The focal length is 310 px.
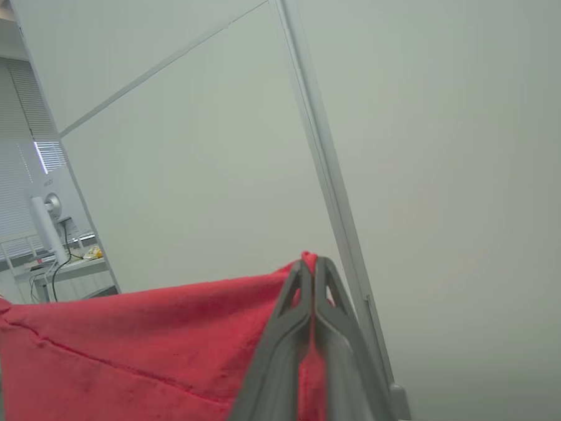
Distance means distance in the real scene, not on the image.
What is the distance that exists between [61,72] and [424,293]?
1.41 metres

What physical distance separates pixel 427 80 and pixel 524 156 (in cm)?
23.2

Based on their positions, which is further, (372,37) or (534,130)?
(372,37)

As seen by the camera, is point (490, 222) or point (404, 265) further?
point (404, 265)

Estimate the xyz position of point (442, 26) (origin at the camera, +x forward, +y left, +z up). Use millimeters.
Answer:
(573, -302, 344)

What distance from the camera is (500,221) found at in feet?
1.84

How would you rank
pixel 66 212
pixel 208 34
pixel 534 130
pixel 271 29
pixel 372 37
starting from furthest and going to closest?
1. pixel 66 212
2. pixel 208 34
3. pixel 271 29
4. pixel 372 37
5. pixel 534 130

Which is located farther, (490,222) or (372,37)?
(372,37)

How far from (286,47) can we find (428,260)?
58.3 centimetres

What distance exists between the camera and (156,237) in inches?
43.01

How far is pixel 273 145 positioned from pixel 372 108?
0.26m

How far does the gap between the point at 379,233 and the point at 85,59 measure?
3.686 ft

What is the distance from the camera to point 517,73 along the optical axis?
1.701 feet

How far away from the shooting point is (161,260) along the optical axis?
109.9cm

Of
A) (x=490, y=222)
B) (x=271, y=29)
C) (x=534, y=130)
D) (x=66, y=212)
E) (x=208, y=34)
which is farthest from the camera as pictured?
(x=66, y=212)

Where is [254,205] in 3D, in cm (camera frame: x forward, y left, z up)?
(86.9, 7.3, 1.1)

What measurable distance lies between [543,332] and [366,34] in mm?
701

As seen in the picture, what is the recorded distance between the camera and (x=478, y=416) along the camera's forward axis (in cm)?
62.0

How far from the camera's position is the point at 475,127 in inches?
22.32

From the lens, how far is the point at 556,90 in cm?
48.9

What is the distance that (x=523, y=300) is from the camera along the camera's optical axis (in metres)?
0.55

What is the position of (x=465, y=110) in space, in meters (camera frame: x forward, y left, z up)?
(0.572, -0.352, 0.190)

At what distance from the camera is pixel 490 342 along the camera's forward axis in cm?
59.2
